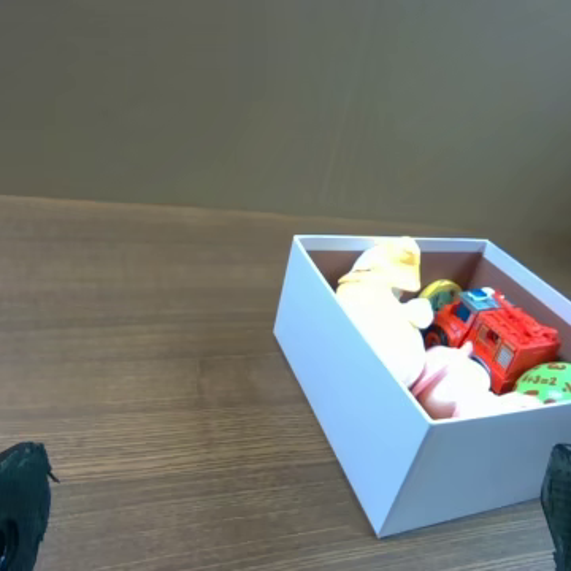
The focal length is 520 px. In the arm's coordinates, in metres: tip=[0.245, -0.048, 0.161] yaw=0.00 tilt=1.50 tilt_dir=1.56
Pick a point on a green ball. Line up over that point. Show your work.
Green ball: pixel (557, 381)
Going straight down, the gripper lands: below the image
Offset right in the image ≈ 0.193 m
Offset up in the image ≈ 0.193 m
Image right, in the arm's axes = (cos(yaw), sin(yaw)) = (cos(0.00), sin(0.00)) = (1.000, 0.000)
Image up, in the arm's axes = (-sin(yaw), cos(yaw)) = (0.000, 1.000)
Move = offset right × image right + offset up × image up = 0.193 × (1.000, 0.000) + 0.193 × (0.000, 1.000) = (0.193, 0.193) m
New position = tip + move = (0.245, -0.048) + (0.193, 0.193) = (0.438, 0.145) m
Length of the move = √(0.193² + 0.193²) = 0.273 m
Already lined up (within 0.02 m)? 0.273 ≥ 0.02, so no
